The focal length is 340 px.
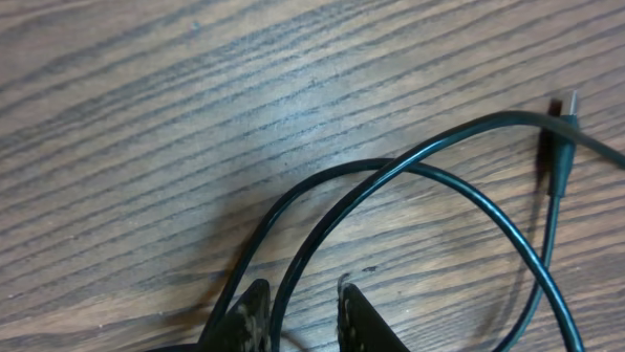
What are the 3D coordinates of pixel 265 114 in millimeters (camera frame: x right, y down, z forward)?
(-20, -27, 150)

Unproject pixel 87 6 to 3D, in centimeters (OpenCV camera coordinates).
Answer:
(-9.6, -7.2, 14.3)

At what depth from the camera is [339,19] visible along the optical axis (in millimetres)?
155

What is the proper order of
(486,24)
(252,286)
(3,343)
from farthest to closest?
(486,24)
(3,343)
(252,286)

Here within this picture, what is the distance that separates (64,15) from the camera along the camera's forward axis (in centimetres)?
14.2

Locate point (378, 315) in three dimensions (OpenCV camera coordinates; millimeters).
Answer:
(14, 30, 72)

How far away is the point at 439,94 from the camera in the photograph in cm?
15.9

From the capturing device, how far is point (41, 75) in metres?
0.140

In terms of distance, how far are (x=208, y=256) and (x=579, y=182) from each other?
0.179 m

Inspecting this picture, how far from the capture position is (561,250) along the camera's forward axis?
0.164 m

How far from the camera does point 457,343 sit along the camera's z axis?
15.6 cm

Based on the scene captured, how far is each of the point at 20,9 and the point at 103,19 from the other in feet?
0.107

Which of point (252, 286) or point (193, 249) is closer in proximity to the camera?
point (252, 286)

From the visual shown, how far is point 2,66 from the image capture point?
0.138 metres

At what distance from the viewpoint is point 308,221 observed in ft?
0.492

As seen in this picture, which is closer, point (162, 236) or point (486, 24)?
point (162, 236)

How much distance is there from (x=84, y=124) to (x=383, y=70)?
132 millimetres

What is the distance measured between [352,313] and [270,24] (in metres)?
0.128

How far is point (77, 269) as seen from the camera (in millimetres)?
138

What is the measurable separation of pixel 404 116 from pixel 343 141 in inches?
1.22

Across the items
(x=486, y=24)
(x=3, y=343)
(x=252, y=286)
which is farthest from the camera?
(x=486, y=24)

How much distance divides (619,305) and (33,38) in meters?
0.294

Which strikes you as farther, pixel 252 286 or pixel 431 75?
pixel 431 75
